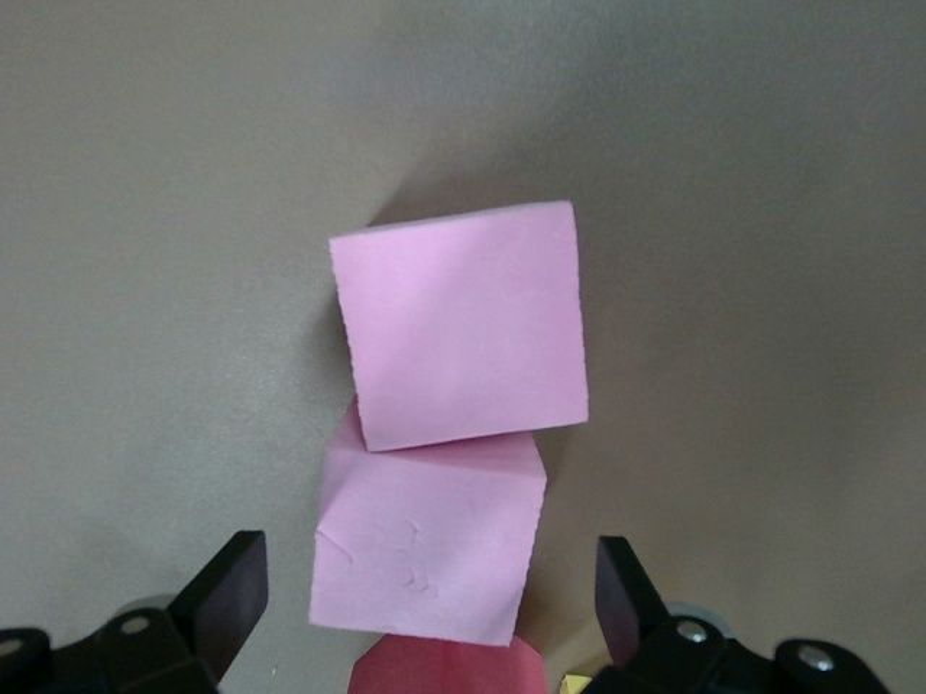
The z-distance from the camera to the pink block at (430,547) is 0.164m.
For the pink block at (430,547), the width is 0.063m.
